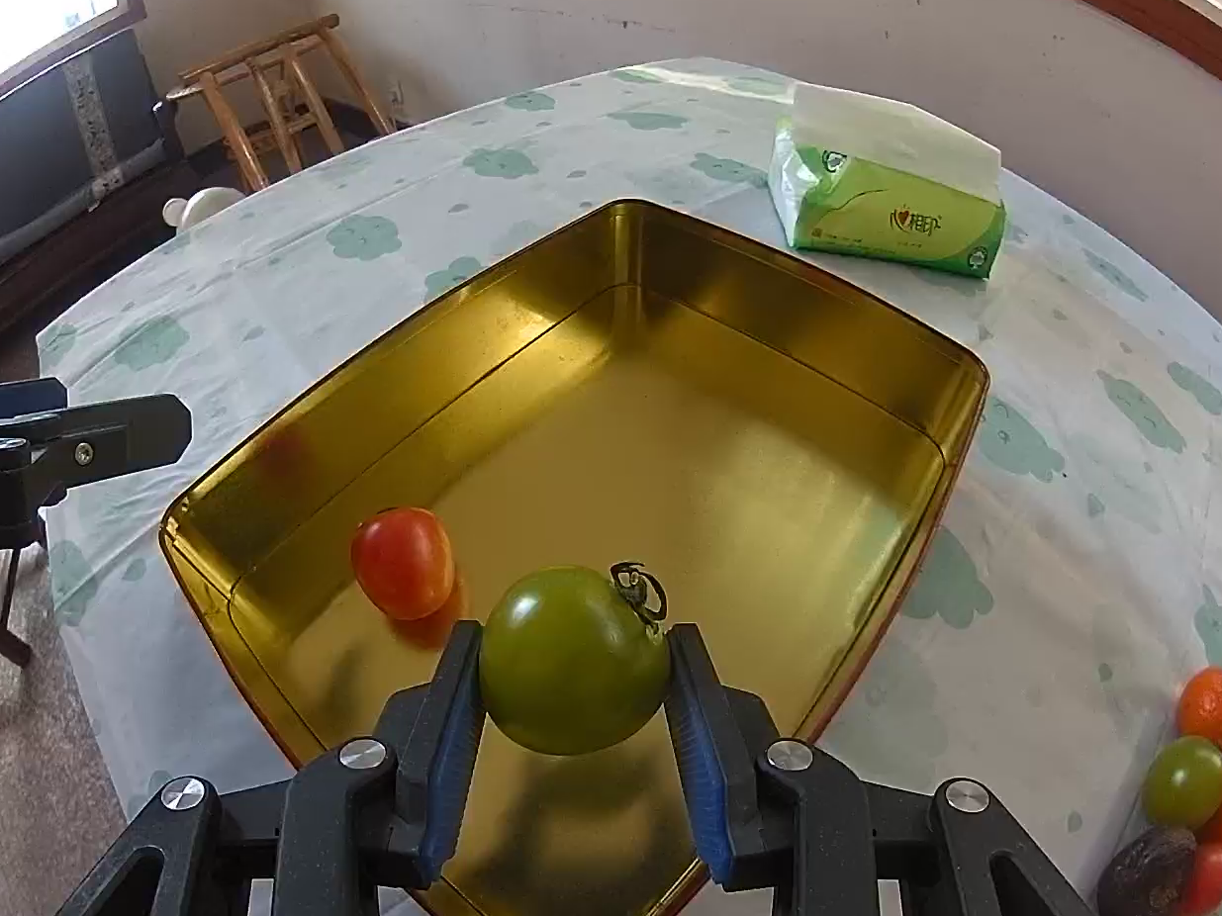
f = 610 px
### Assuming identical actual sizes, which would cover more pixels: the green tissue pack or the green tomato at (x=572, y=666)?
The green tomato

### Suppose the green tissue pack gets nudged to the right in the picture; would it end up more centred?
No

### Shifting my gaze from the green tissue pack to the green tomato at (x=572, y=666) in this shot, do my eyes move left or right?
Left

### If this image were split down the middle into two tiles, which tile would lack the small red tomato at (x=402, y=559), left or right?
Right

### Flicking between left and right images of a stereo camera here, which would appear to jump less: the green tissue pack or the green tomato at (x=572, y=666)?
The green tissue pack

### Picture a shutter sliding down over the image from the top. Which gets covered first: the green tissue pack or the green tomato at (x=572, y=666)?
The green tissue pack

